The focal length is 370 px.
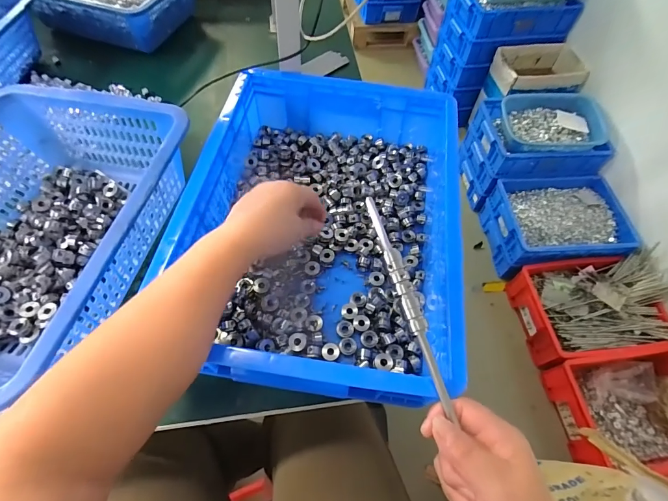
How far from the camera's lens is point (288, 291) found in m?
0.452

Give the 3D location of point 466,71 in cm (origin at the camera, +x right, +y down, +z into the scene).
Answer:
(57.3, -77.9, 158.3)

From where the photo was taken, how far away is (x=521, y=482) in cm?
25.5

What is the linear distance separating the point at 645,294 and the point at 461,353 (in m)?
1.298

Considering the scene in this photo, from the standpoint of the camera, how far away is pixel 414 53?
2.026 m

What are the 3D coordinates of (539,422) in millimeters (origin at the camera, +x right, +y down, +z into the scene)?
(650, 544, 1155)

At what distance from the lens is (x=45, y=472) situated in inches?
8.55

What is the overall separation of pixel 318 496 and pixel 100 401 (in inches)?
14.15

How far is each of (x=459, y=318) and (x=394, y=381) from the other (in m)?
0.087

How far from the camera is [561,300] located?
1.212 meters

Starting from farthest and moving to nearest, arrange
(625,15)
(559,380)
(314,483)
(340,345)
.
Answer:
1. (625,15)
2. (559,380)
3. (314,483)
4. (340,345)

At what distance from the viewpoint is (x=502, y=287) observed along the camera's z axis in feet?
4.479

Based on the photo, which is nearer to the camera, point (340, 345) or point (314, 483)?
point (340, 345)

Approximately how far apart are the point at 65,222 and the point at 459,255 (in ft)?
1.587

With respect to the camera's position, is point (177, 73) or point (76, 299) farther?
point (177, 73)

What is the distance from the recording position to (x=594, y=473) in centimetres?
74.7

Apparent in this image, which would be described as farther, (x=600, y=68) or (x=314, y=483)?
(x=600, y=68)

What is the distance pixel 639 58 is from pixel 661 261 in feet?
2.506

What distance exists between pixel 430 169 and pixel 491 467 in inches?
15.64

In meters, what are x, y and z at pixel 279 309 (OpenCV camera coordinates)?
(-0.065, 0.070, 0.433)

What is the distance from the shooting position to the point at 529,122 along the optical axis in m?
1.437

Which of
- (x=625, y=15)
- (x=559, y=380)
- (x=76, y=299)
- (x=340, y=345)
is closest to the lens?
(x=76, y=299)

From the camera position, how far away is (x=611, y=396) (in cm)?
116.5
